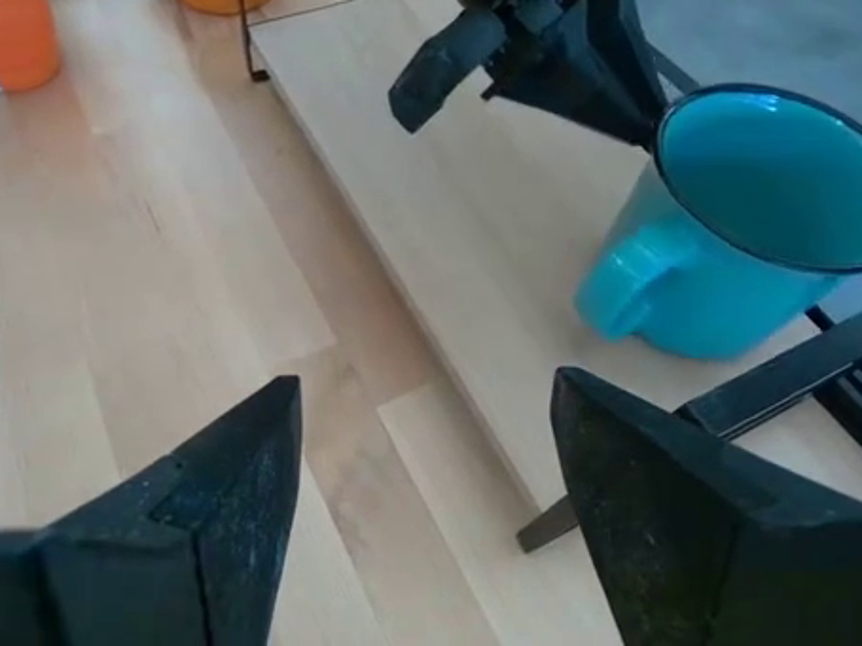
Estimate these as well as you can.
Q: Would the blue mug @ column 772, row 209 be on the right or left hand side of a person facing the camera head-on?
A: left
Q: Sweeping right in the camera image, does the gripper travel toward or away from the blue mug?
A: toward
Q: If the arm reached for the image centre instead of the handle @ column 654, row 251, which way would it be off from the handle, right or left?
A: left
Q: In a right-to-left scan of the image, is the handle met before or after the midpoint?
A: before
